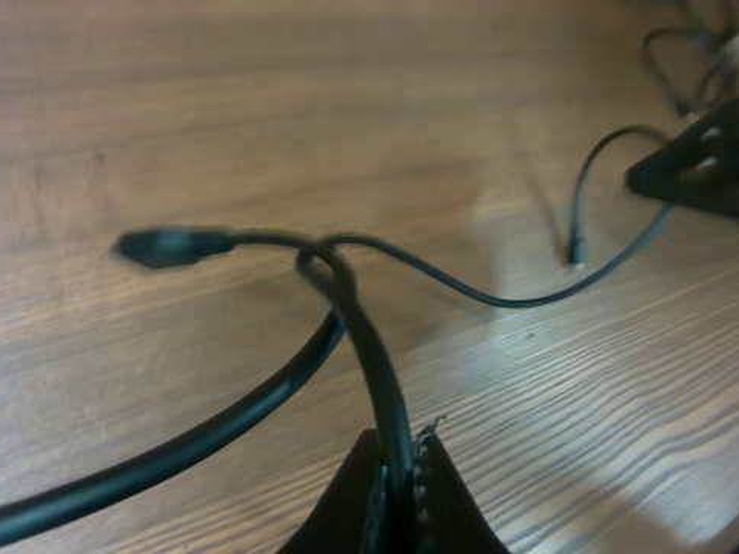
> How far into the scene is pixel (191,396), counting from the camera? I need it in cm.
30.4
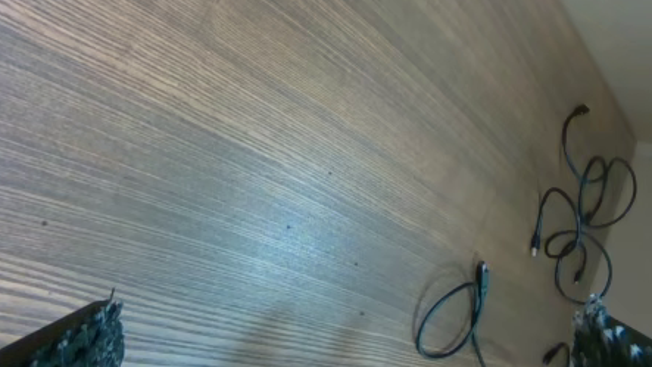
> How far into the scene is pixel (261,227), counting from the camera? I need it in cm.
40.2
